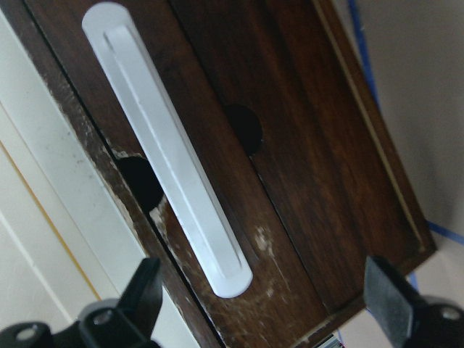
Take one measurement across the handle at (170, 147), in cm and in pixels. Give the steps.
Real size ~ 2.7 cm
Opposite edges: (148, 159), (188, 139)
Size in the image = sqrt((188 - 148)**2 + (159 - 139)**2) = 45 px
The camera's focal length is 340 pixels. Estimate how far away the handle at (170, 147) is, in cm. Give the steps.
Depth = focal length * real size / size in the image = 340 * 2.7 / 45 = 20.4 cm
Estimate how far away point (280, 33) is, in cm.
24.4
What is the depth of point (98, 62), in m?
0.21
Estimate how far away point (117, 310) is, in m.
0.10
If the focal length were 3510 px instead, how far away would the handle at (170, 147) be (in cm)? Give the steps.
Depth = focal length * real size / size in the image = 3510 * 2.7 / 45 = 210.6 cm
